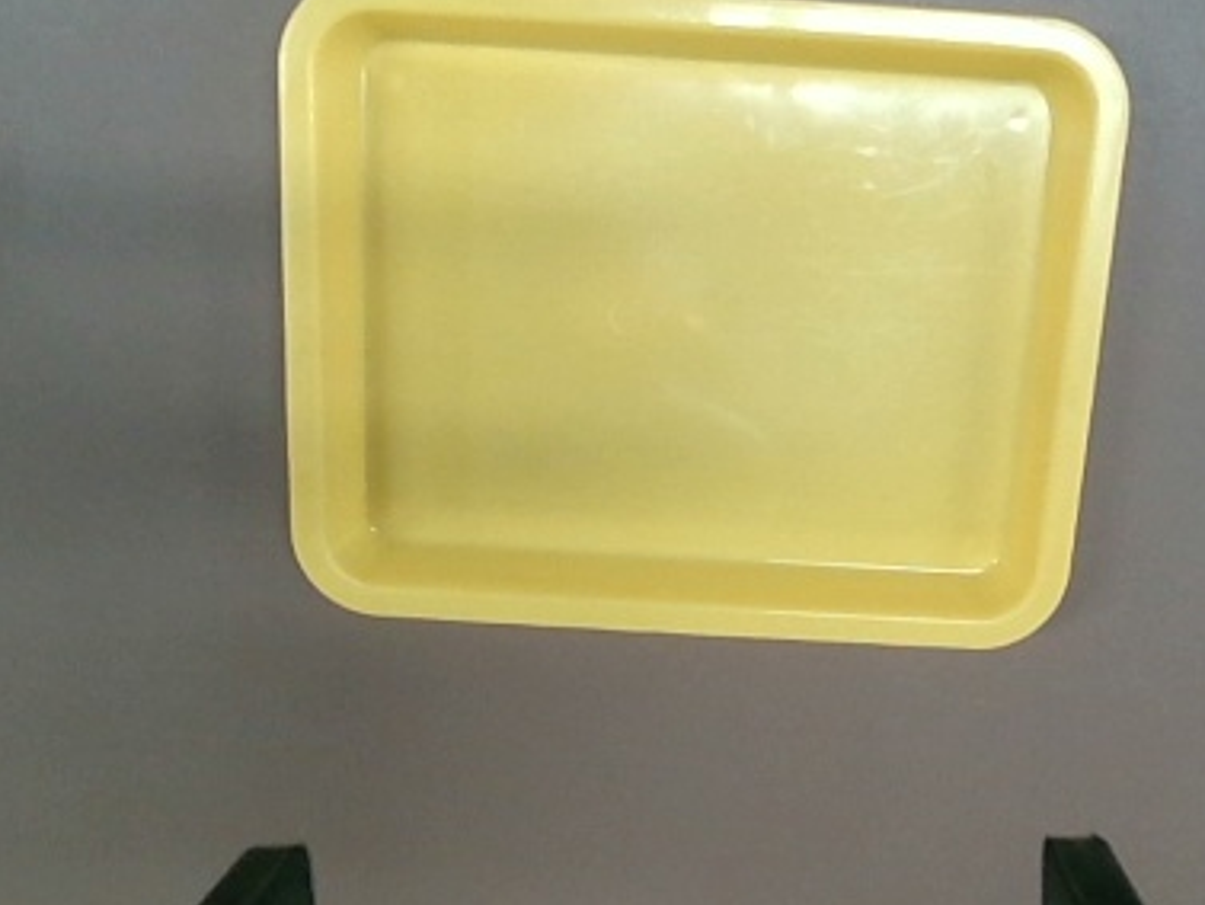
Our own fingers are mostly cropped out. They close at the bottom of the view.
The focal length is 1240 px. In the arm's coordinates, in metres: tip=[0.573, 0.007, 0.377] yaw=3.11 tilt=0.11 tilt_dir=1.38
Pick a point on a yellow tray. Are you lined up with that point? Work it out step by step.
Yellow tray: at (695, 302)
Where the gripper would land: (743, 349)
Offset right in the image ≈ -0.020 m
Offset up in the image ≈ 0.021 m
Image right, in the arm's axes = (cos(yaw), sin(yaw)) = (cos(3.11), sin(3.11)) = (-1.000, 0.032)
Image up, in the arm's axes = (-sin(yaw), cos(yaw)) = (-0.032, -1.000)
Move = offset right × image right + offset up × image up = -0.020 × (-1.000, 0.032) + 0.021 × (-0.032, -1.000) = (0.019, -0.022) m
Target = tip + move = (0.573, 0.007) + (0.019, -0.022) = (0.592, -0.015) m
Length of the move = √(0.019² + (-0.022)²) = 0.029 m
Lined up (within 0.02 m)? 0.029 ≥ 0.02, so no
